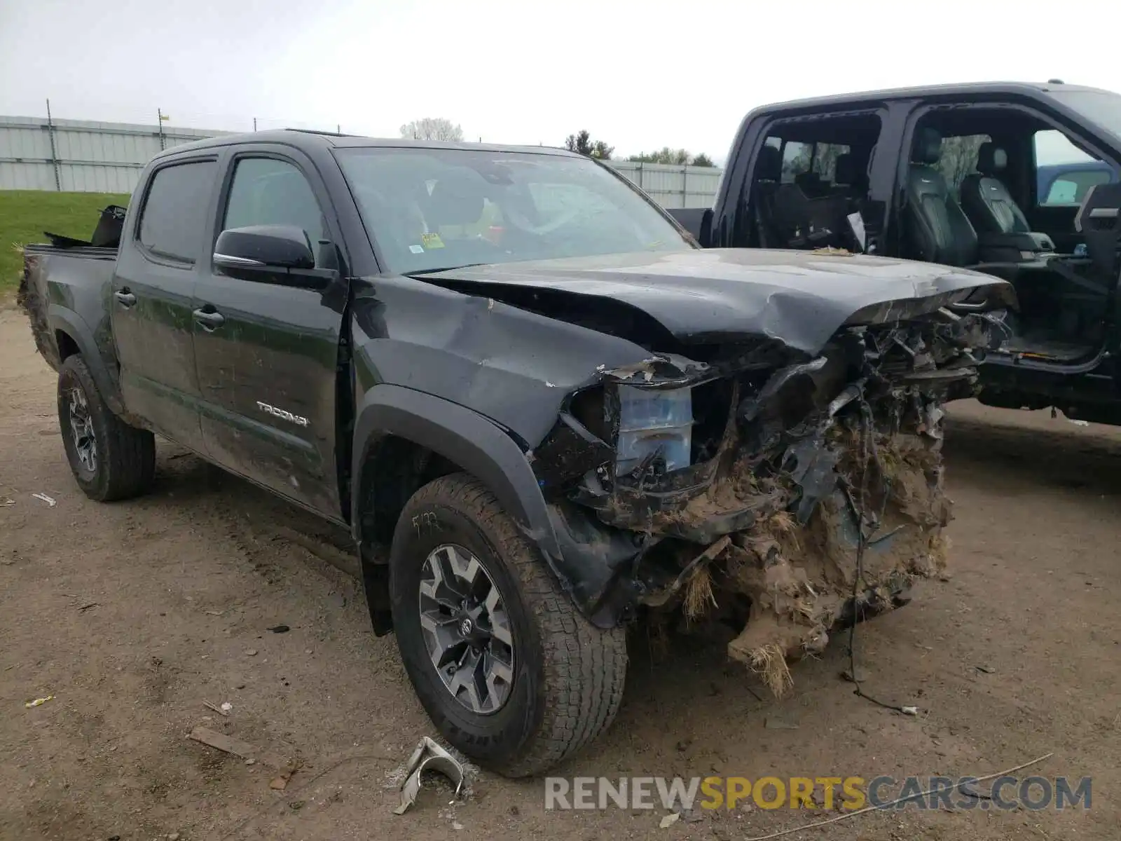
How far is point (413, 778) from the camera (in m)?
2.686
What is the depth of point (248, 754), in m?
2.916
